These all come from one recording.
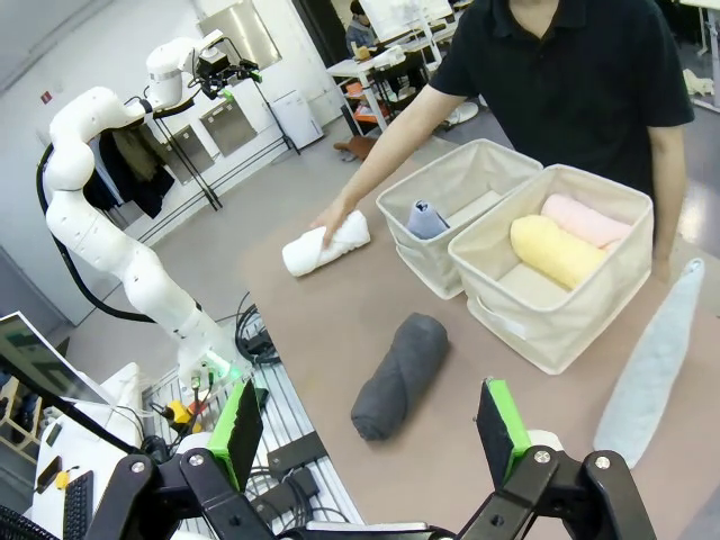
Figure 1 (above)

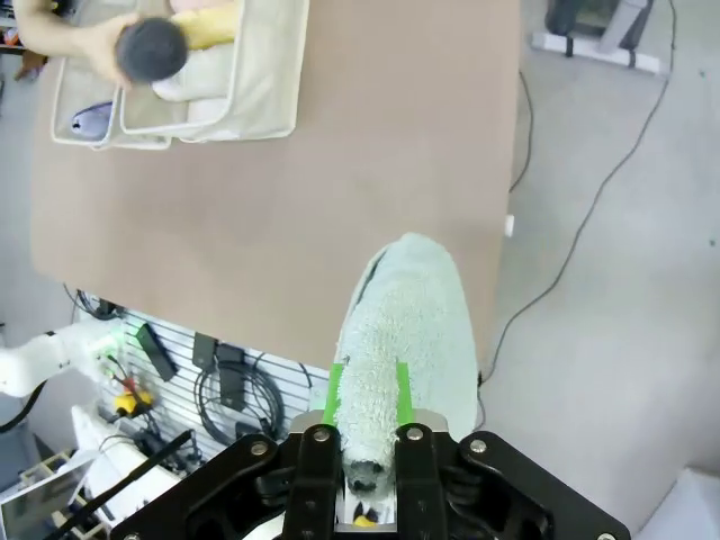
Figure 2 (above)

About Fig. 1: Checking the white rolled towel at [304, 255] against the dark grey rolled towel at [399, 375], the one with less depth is the dark grey rolled towel.
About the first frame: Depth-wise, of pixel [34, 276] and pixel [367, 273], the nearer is pixel [367, 273].
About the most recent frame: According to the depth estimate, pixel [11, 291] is 264 cm from the camera.
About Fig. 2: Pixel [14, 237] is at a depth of 248 cm.
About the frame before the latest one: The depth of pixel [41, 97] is 276 cm.
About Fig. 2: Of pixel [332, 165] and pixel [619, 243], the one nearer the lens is pixel [332, 165].
